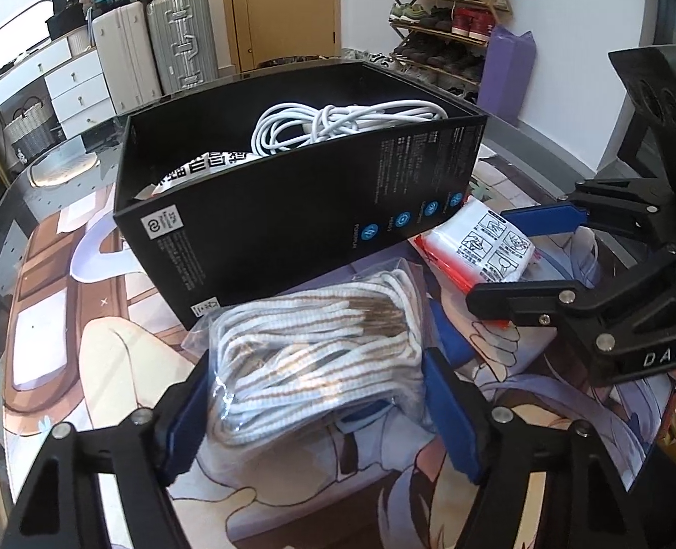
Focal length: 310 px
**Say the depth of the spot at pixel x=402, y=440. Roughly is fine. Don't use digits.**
One hundred nine millimetres

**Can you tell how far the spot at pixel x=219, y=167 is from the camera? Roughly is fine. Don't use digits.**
One hundred twenty-five millimetres

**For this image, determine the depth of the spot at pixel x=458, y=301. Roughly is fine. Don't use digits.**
One hundred fifty-two millimetres

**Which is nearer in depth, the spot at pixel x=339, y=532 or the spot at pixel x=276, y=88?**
The spot at pixel x=339, y=532

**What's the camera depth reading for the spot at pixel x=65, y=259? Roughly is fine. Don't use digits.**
One hundred sixty-three millimetres

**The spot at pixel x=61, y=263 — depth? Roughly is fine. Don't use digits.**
One hundred sixty-one millimetres

